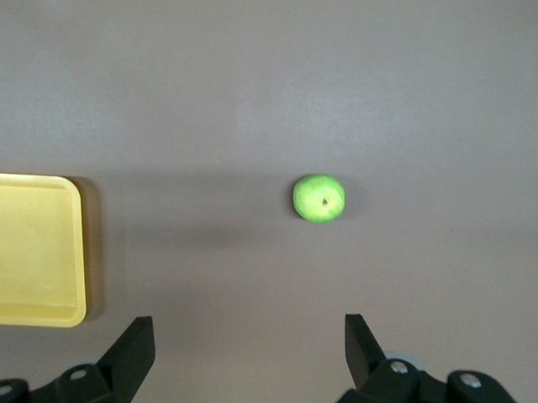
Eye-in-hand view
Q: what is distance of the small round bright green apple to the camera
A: The depth is 0.478 metres.
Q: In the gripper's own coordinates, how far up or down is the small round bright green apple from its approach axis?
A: 0.037 metres up in the tool frame.
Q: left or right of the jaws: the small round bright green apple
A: Should be right.
